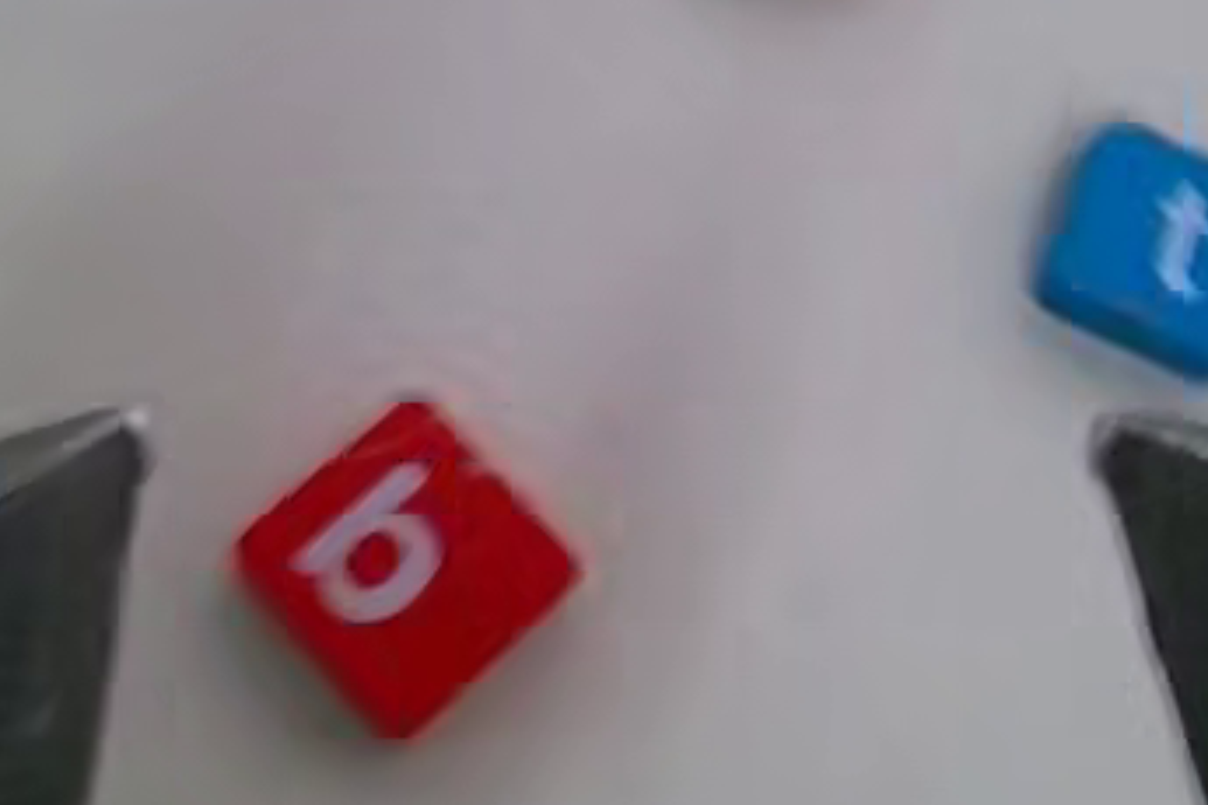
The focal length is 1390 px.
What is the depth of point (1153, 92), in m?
0.217
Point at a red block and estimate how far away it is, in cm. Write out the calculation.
Location: (407, 565)
Edge pixels: (315, 472), (490, 659)
Apparent size = sqrt((490 - 315)**2 + (659 - 472)**2) = 256 px
True size ~ 3.1 cm
Distance = focal length * true size / apparent size = 1390 * 3.1 / 256 = 16.8 cm
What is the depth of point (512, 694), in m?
0.171
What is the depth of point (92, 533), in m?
0.089
